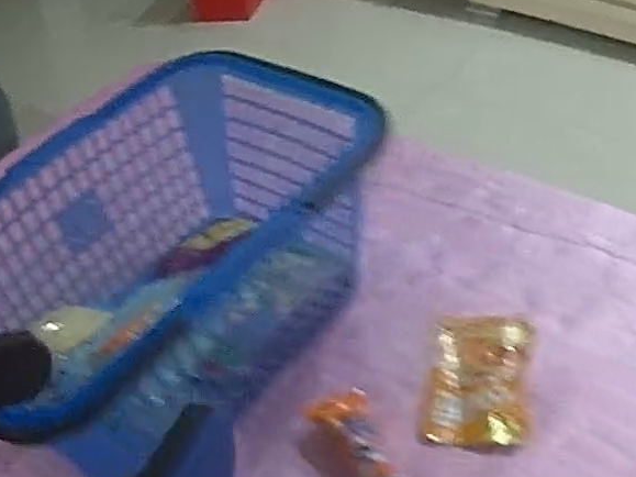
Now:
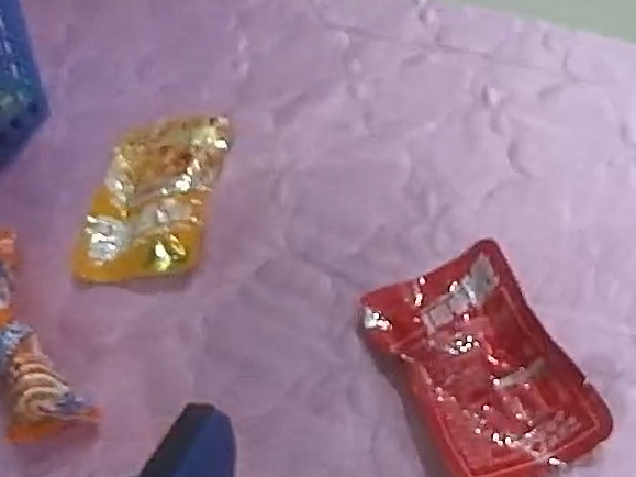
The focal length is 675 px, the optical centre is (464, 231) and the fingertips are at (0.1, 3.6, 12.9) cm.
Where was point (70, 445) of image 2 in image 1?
out of view
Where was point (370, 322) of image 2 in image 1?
out of view
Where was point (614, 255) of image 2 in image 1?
out of view
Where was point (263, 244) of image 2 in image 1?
[568, 424]
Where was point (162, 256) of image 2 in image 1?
[498, 429]
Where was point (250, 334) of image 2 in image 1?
out of view
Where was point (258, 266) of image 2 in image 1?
[566, 440]
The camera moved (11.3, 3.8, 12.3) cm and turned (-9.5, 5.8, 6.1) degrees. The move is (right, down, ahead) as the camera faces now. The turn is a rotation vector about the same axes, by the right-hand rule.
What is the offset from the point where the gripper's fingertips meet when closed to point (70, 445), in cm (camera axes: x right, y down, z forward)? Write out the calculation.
In image 1: out of view, so can't triangulate
Depth ~ 21.0 cm
Right of the camera ~ -14.6 cm
Down from the camera ~ 7.9 cm
Offset = (right, down, depth) - fingertips = (-14.6, 7.9, 21.0) - (0.1, 3.6, 12.9) = (-14.7, 4.3, 8.1) cm
Between the fingers? no
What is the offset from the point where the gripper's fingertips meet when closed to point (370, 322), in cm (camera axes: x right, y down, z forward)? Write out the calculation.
In image 1: out of view, so can't triangulate
Depth ~ 24.5 cm
Right of the camera = (x - centre x) * depth / focal length = (370 - 464) * 24.5 / 675 = -3.4 cm
Down from the camera = (y - centre y) * depth / focal length = (322 - 231) * 24.5 / 675 = 3.3 cm
Offset = (right, down, depth) - fingertips = (-3.4, 3.3, 24.5) - (0.1, 3.6, 12.9) = (-3.5, -0.3, 11.6) cm
Between the fingers? no
